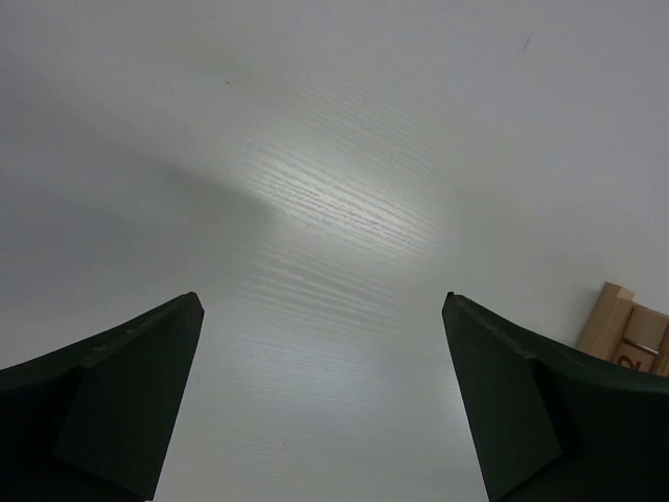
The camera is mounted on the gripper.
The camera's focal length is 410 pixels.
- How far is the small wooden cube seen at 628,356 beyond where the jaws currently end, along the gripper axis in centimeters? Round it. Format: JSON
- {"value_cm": 8}
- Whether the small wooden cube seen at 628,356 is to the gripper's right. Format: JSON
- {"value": true}
